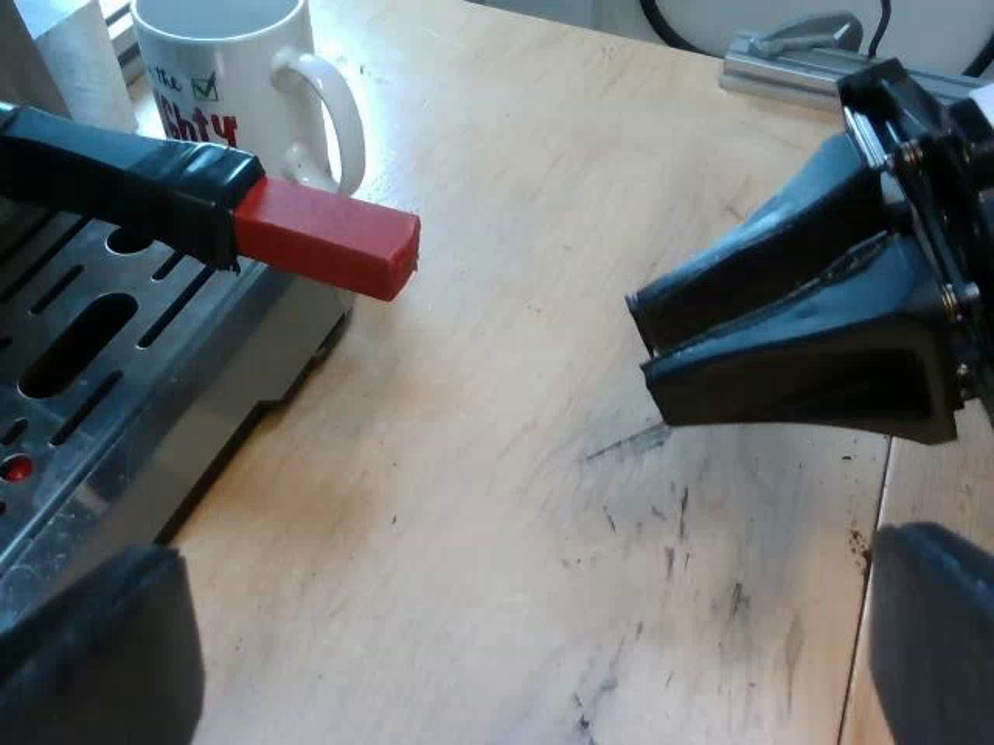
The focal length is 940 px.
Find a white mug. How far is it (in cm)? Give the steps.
Pixel: (233, 78)
Opposite edges: (154, 97), (353, 97)
Span in the image = 353 − 154 = 199 px
Actual span ≈ 10.0 cm
Depth = focal length × actual span / span in the image = 940 × 10.0 / 199 = 47.2 cm
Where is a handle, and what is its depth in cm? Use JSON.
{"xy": [109, 171], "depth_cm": 25.1}
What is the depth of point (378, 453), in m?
0.391
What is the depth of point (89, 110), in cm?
49.3
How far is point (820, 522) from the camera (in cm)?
37.5
